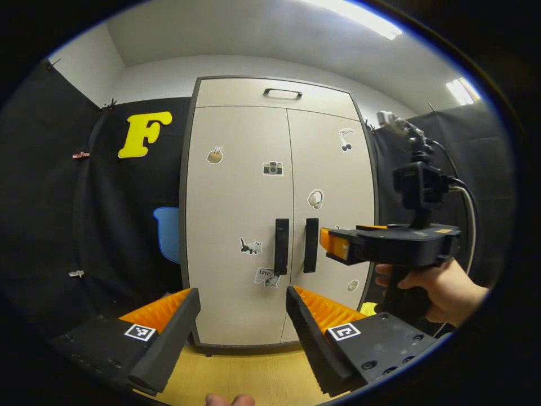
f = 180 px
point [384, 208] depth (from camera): 110cm
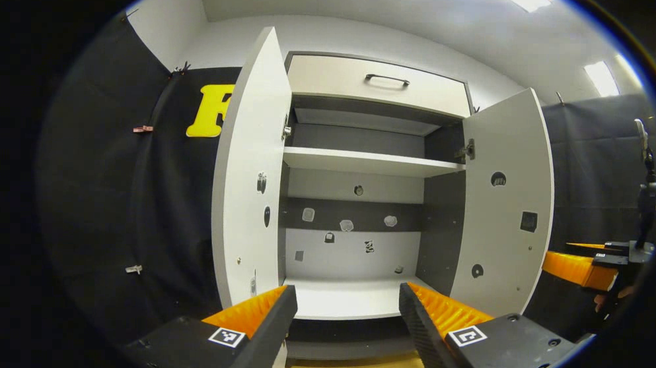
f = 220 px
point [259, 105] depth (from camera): 8cm
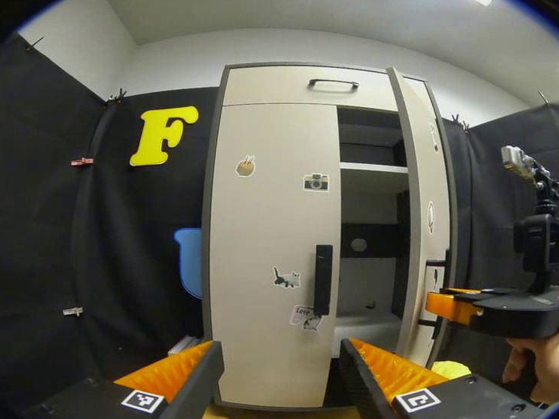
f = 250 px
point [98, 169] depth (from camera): 83cm
